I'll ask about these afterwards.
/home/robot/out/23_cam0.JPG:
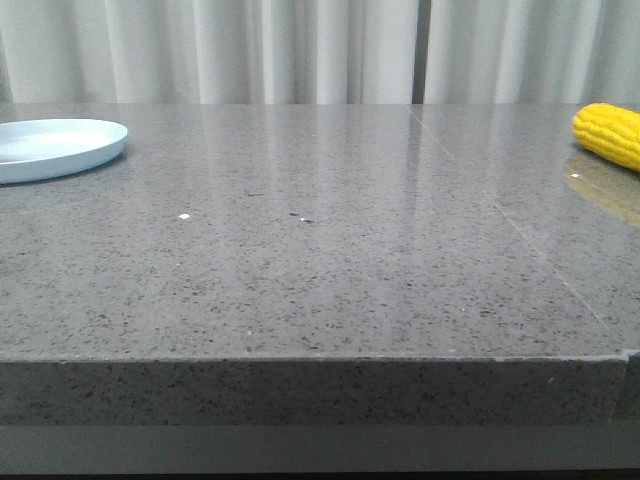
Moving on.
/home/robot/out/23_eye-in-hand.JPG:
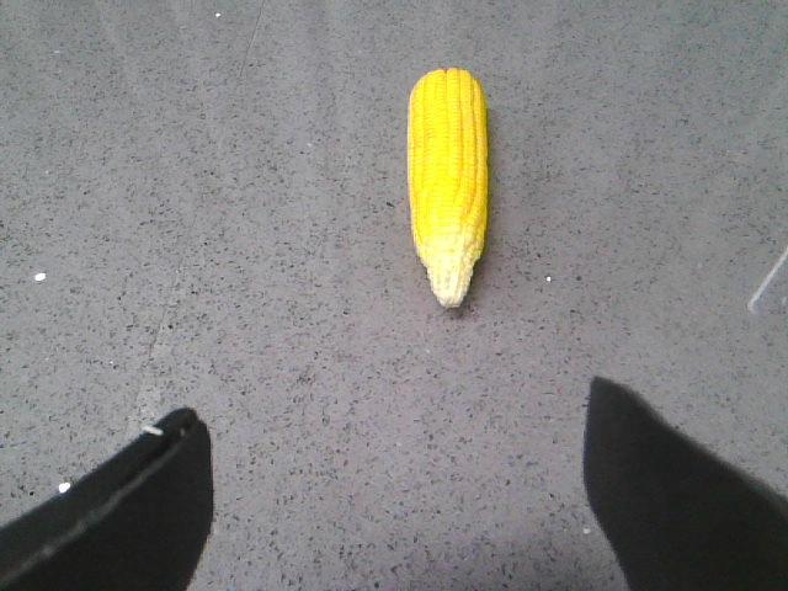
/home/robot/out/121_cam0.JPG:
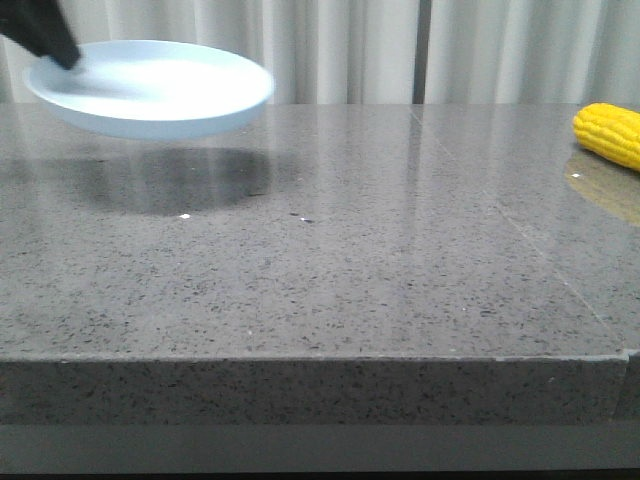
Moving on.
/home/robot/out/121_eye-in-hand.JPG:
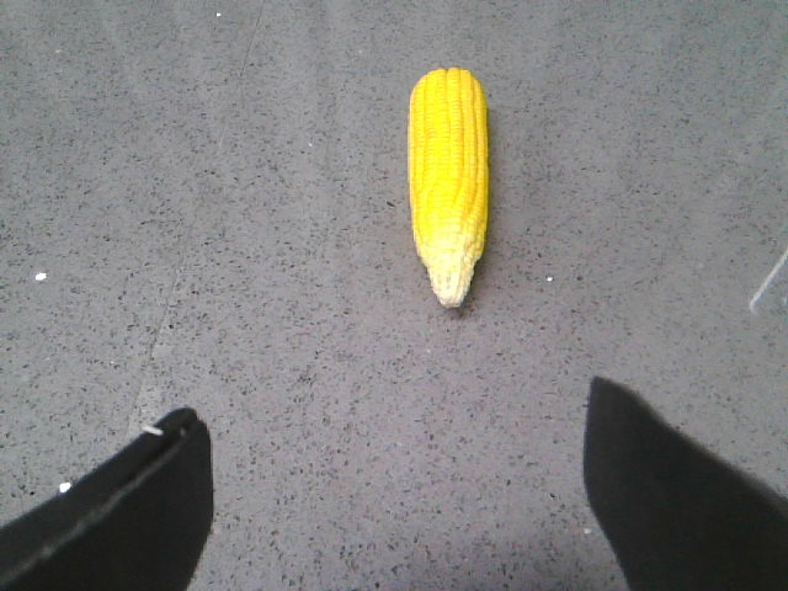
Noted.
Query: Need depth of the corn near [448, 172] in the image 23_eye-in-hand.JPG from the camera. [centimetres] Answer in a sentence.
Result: The distance from the camera to the corn near [448, 172] in the image 23_eye-in-hand.JPG is 34.5 cm.
